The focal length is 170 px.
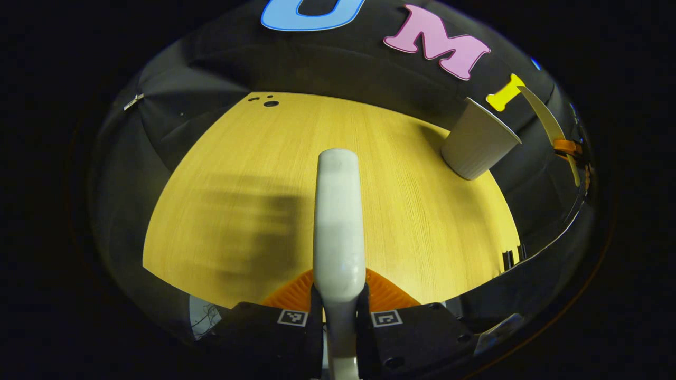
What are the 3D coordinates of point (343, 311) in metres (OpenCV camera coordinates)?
(0.003, 0.090, 0.088)

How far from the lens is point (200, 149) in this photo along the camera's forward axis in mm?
322

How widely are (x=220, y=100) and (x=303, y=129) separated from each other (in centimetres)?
42.7

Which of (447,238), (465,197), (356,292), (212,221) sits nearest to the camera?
(356,292)

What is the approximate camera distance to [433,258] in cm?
28.2

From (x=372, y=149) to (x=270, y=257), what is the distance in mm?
379

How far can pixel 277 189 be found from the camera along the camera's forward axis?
31.0 centimetres

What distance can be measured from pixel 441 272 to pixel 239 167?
498 mm

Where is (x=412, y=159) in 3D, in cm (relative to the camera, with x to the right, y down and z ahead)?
(21.8, -11.6, 45.5)

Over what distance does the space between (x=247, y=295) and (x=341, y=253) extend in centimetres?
21.2

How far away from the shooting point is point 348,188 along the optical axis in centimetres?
12.9

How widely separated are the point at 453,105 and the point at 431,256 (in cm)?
65.2

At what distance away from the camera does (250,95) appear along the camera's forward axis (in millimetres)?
521

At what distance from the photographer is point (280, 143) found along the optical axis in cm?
38.3

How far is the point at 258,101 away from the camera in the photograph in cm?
49.6

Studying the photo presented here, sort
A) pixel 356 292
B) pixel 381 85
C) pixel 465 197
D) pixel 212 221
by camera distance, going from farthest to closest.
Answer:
pixel 381 85
pixel 465 197
pixel 212 221
pixel 356 292

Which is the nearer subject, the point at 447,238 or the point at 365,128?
the point at 447,238

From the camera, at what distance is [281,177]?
0.328 metres

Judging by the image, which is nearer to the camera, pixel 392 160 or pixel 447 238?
pixel 447 238

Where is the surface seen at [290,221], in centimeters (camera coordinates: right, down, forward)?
(-8.2, 5.5, 27.9)

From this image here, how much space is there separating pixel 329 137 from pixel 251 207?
0.286 meters

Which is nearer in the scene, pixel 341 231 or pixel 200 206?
pixel 341 231

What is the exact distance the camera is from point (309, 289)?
9.9 centimetres
